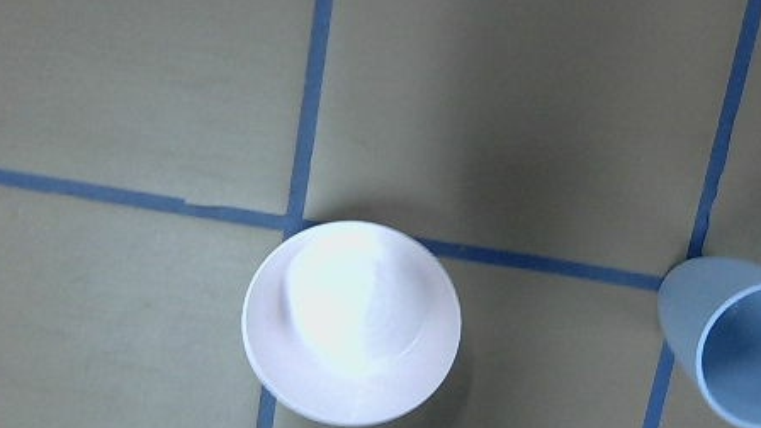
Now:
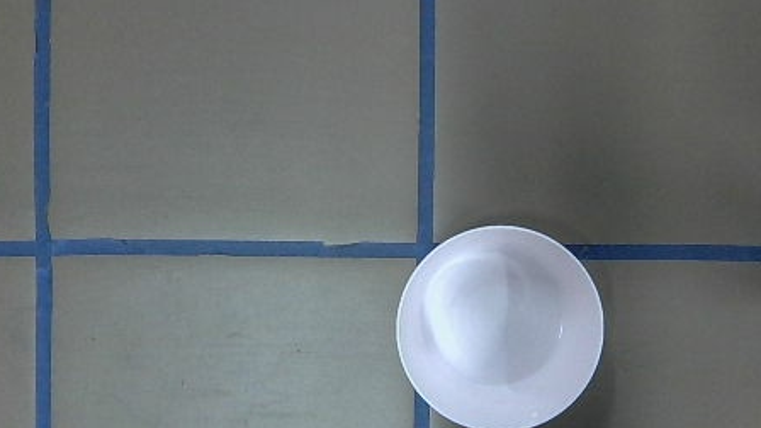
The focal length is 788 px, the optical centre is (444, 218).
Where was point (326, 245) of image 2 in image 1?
[188, 203]
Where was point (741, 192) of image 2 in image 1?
[629, 217]
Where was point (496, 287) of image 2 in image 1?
[362, 274]
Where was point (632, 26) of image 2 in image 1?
[551, 24]
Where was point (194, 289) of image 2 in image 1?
[42, 227]
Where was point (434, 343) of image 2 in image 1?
[289, 320]
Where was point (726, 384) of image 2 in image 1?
[575, 400]
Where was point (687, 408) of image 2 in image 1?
[533, 416]
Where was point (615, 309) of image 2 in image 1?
[484, 313]
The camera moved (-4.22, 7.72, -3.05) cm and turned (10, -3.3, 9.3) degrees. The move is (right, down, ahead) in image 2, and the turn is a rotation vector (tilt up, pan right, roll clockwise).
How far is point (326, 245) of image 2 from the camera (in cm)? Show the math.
In image 1: (188, 203)
Lens distortion: small
With the camera's turn undone = (188, 203) rotated by (-10, 3.3, -9.3) degrees = (246, 378)
Shift in y = 378 − 245 = 133 px
Pixels from centre = 378 − 218 = 160 px
Depth = (focal length × move down − pixels from centre × move ahead) / shift = (788 × 7.72 − 160 × (-3.05)) / 133 = (6083.36 − (-488)) / 133 = 6571.36 / 133 = 49.4 cm
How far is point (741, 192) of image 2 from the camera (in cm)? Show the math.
In image 1: (629, 217)
Lens distortion: small
With the camera's turn undone = (629, 217) rotated by (-10, 3.3, -9.3) degrees = (689, 322)
Shift in y = 322 − 192 = 130 px
Pixels from centre = 322 − 218 = 104 px
Depth = (focal length × move down − pixels from centre × move ahead) / shift = (788 × 7.72 − 104 × (-3.05)) / 130 = (6083.36 − (-317.2)) / 130 = 6400.56 / 130 = 49.2 cm
